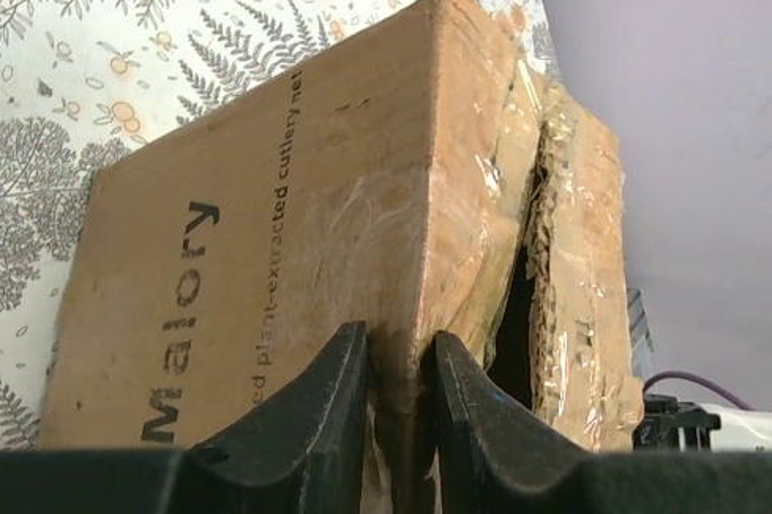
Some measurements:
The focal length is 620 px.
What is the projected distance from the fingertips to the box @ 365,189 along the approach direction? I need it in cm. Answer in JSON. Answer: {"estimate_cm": 2.7}
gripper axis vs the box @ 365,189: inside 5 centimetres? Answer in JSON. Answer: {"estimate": true}
